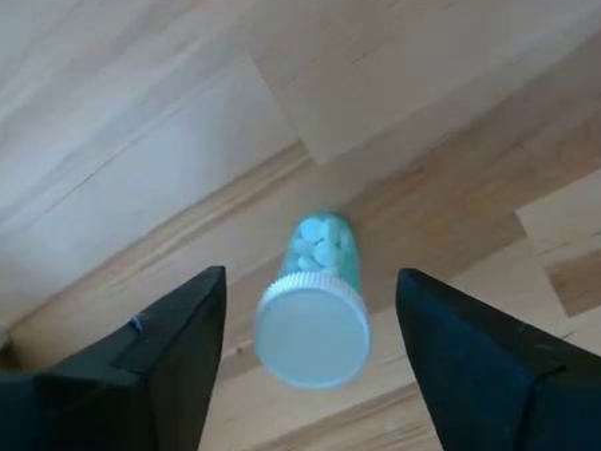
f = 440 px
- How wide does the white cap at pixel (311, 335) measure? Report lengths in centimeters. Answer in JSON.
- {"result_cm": 2.4}
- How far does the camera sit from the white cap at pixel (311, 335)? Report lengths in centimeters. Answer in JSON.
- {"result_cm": 9.1}
